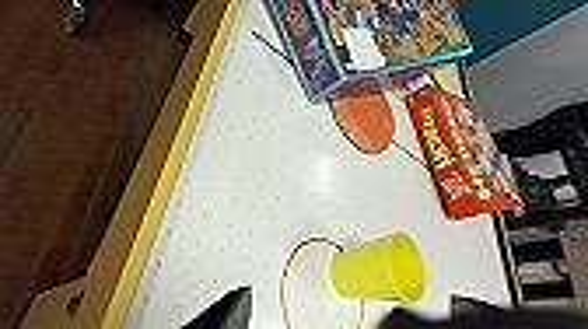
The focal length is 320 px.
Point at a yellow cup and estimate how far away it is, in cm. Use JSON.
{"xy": [376, 267], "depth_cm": 31.5}
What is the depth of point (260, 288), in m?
0.30
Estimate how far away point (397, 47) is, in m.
0.48
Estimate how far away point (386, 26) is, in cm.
47.8
